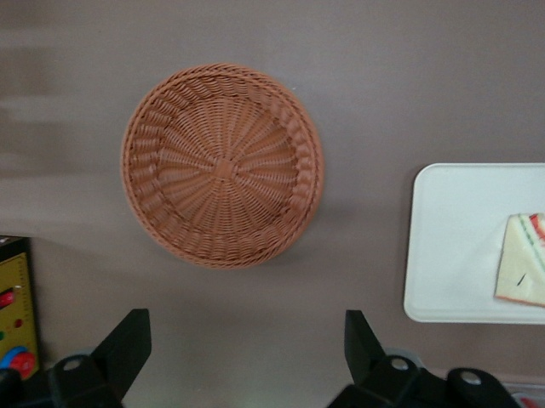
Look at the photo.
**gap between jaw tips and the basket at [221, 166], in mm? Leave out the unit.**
374

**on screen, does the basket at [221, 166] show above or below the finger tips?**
above

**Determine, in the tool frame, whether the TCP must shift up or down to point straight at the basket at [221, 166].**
up

